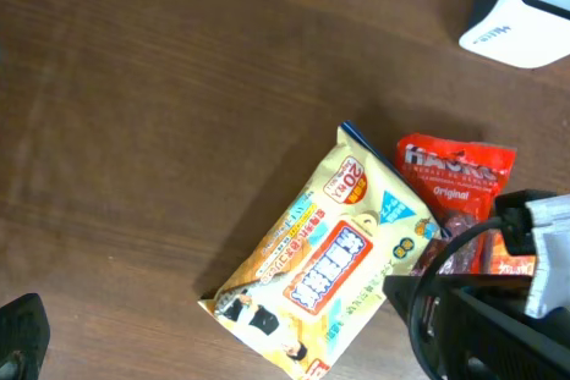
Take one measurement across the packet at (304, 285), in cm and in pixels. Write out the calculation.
Real size ≈ 19.8 cm
Edge pixels: (253, 349), (396, 173)
Apparent size = sqrt((396 - 253)^2 + (349 - 173)^2) = 227 px
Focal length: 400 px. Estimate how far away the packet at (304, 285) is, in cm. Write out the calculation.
Depth = focal length * real size / apparent size = 400 * 19.8 / 227 = 34.9 cm
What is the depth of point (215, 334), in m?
0.378
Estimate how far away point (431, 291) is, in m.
0.279
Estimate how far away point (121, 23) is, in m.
0.362
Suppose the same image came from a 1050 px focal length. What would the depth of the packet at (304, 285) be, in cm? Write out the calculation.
Depth = focal length * real size / apparent size = 1050 * 19.8 / 227 = 91.6 cm
